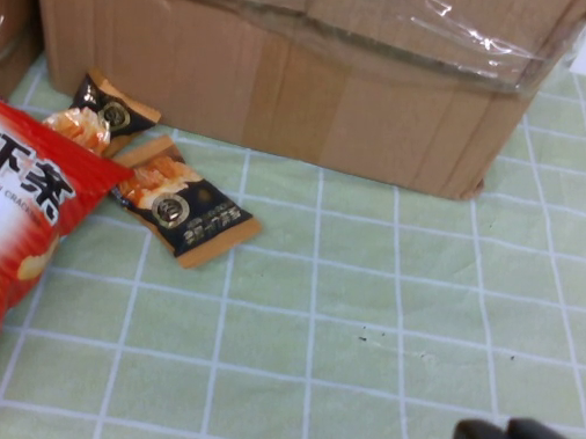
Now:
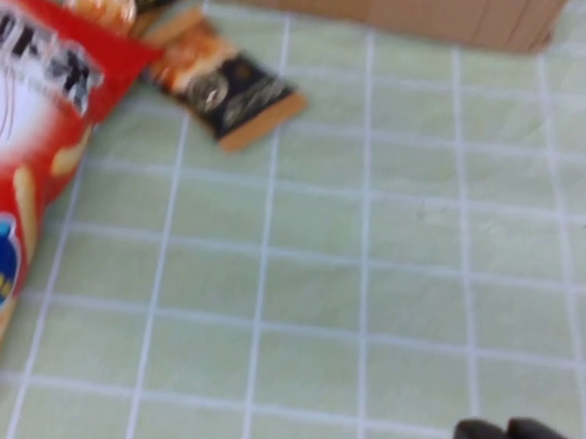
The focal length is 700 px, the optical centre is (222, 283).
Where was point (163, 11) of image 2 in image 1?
[136, 136]
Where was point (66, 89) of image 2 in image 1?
[40, 200]
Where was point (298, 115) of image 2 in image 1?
[252, 239]
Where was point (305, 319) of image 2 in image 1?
[250, 433]
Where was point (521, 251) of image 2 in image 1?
[453, 380]
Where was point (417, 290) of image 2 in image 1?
[357, 411]
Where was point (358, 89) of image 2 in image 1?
[308, 220]
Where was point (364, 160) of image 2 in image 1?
[311, 285]
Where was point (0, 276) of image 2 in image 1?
out of view
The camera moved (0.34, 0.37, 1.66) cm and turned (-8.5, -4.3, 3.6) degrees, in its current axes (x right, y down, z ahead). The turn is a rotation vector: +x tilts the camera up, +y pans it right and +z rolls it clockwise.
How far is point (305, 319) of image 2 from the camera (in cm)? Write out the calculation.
Same point in image 1: (250, 433)
Lens distortion: small
Without the rotation = (250, 433) rotated by (8.5, 4.3, -3.6) degrees = (308, 324)
Parallax in y = 324 - 319 = 5 px, too small to triangulate
Depth ~ 32.2 cm
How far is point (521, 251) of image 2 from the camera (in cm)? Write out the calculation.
Same point in image 1: (453, 380)
Lens distortion: small
Without the rotation = (453, 380) rotated by (8.5, 4.3, -3.6) degrees = (513, 260)
Parallax in y = 260 - 251 = 9 px, too small to triangulate
Depth ~ 34.4 cm
